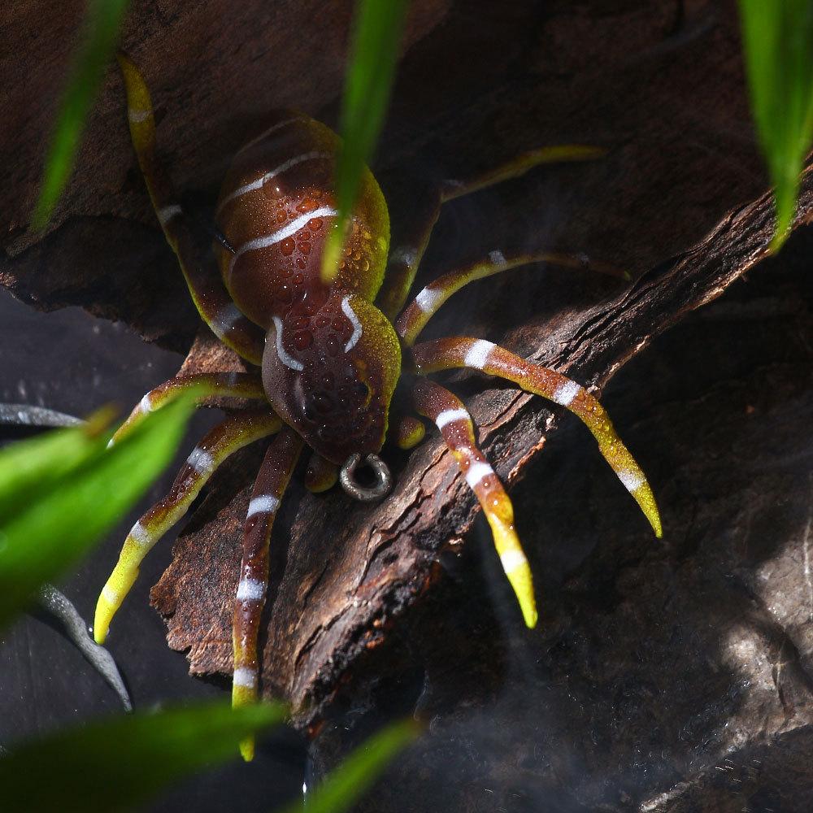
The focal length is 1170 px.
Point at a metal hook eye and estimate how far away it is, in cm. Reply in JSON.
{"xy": [364, 489], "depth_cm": 9.0}
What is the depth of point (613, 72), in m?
0.108
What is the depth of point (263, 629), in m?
0.090
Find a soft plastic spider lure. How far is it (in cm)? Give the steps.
Position in the image: (328, 354)
Endpoints: (270, 124), (528, 622)
Size in pixels = √((528 − 270)² + (622 − 124)²) = 561 px
True size ≈ 4.4 cm
Distance from the camera = focal length × true size ÷ size in pixels = 1170 × 4.4 ÷ 561 = 9.2 cm
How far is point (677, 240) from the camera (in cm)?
9.4
